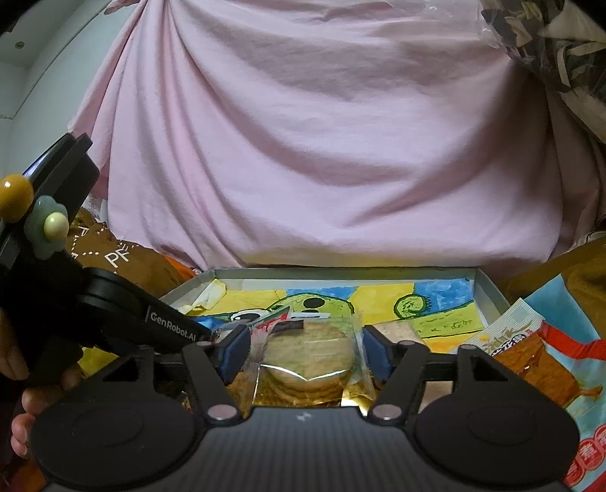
Q1. Give an estimate of the distance between the orange snack bag at pixel x=530, y=360 and the tray at pixel x=489, y=291. (Unit: mm) Leave out the unit.
A1. 142

Q2. I want to know how far the orange snack bag at pixel x=530, y=360 is from the camera. (Unit: mm) Leave out the unit.
A2. 104

Q3. Check if the surface at x=320, y=185 is closer to camera than the surface at x=420, y=366. True or false?
A3. false

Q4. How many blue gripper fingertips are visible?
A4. two

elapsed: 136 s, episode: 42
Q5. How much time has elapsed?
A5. 136 s

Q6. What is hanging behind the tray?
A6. a pink cloth

Q7. closer to camera: the tray at pixel x=489, y=291 or the surface at x=100, y=137?
A7. tray at pixel x=489, y=291

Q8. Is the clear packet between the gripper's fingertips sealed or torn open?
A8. it looks sealed

